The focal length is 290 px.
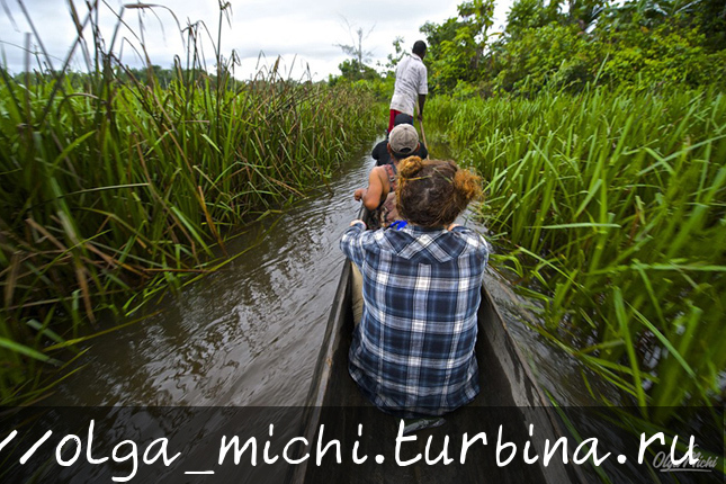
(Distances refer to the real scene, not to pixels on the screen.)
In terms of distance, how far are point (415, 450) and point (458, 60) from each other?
14.9 metres

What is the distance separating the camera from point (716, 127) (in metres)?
1.82

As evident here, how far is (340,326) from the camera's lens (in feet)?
4.21

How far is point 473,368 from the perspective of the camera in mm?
1277

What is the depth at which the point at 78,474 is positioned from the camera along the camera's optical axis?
1.12m

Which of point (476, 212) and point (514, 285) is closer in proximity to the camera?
point (514, 285)

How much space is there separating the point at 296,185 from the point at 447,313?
355cm

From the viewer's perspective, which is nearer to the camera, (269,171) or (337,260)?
(337,260)

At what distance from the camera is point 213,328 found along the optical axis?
6.07ft

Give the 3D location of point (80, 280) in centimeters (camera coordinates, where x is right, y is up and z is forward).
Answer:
(-132, -18, 134)

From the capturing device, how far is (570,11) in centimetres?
1057

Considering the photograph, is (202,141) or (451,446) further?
(202,141)

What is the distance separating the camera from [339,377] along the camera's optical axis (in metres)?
1.17

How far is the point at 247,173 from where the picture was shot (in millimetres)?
2961

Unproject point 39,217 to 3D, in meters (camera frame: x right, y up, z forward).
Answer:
(-1.65, 0.12, 1.46)

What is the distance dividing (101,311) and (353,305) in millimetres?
1581

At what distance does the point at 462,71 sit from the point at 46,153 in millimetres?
14681

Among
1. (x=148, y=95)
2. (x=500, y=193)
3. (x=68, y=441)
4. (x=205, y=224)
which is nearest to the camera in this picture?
(x=68, y=441)

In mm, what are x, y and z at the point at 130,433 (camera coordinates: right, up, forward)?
(-1023, -842, 1258)

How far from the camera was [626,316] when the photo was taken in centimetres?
120

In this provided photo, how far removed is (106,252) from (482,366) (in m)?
2.30

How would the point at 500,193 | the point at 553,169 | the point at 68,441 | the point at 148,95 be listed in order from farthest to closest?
the point at 500,193 → the point at 148,95 → the point at 553,169 → the point at 68,441

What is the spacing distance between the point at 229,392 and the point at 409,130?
1982 mm
